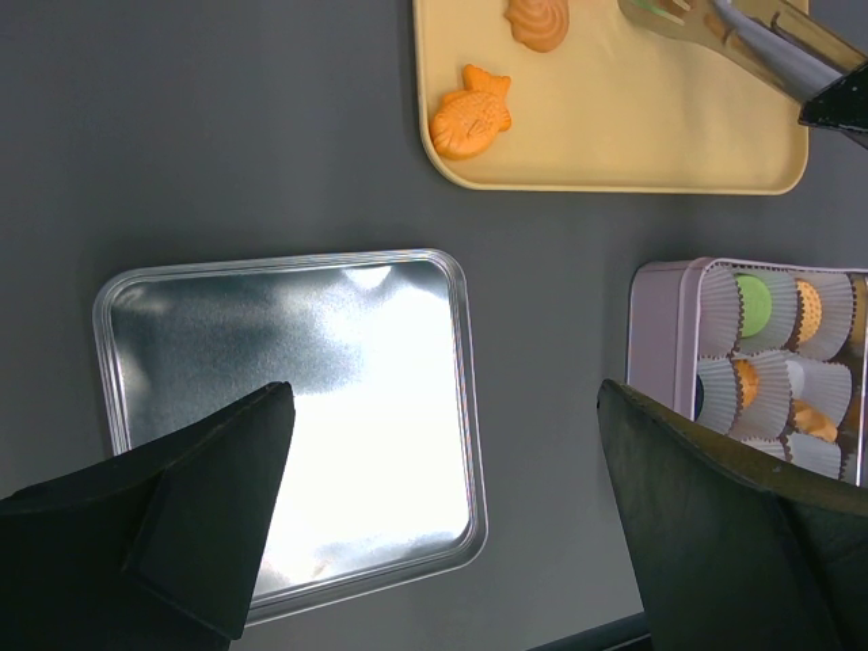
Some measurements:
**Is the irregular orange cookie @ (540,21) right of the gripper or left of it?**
Right.

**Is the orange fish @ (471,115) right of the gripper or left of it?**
Right.

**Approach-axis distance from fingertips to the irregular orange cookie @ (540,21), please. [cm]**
Approx. 25.3cm.

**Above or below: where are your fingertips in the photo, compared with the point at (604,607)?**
Above.

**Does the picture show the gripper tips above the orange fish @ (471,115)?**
No.

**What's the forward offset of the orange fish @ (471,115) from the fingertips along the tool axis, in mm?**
Approx. 192mm.

